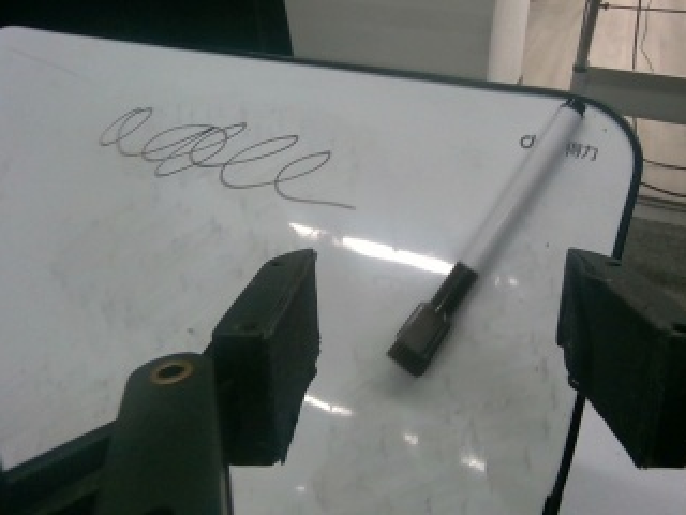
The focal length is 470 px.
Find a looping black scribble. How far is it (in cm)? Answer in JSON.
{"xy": [185, 146], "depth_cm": 23.5}
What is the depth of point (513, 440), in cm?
16.9
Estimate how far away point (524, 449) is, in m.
0.167
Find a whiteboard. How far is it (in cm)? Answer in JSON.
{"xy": [110, 245], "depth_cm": 23.9}
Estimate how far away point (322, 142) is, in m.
0.213
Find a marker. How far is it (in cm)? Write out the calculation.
Location: (425, 327)
Edges: (402, 365), (573, 100)
Span in the image = √((573 - 402)² + (365 - 100)²) = 315 px
Physical span ≈ 12.5 cm
Distance = focal length × physical span / span in the image = 470 × 12.5 / 315 = 18.7 cm
